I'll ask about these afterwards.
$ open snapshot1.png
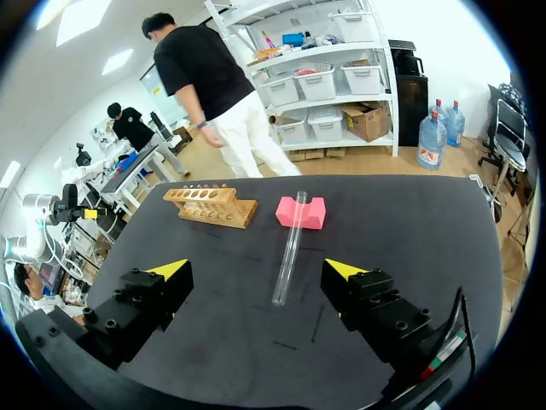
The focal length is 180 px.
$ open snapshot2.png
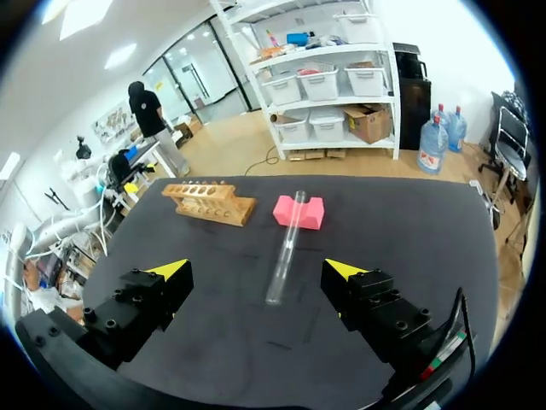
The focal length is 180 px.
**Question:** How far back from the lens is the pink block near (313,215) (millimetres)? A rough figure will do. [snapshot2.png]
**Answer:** Looks like 281 millimetres.

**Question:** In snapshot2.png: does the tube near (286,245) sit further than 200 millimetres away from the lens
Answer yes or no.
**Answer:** yes

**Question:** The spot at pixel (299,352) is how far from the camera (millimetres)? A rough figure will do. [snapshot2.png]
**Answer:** Its depth is about 173 millimetres.

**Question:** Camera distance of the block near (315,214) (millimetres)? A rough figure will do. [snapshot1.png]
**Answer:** 283 millimetres.

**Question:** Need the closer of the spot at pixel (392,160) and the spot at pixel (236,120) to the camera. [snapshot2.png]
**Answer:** It's the spot at pixel (392,160).

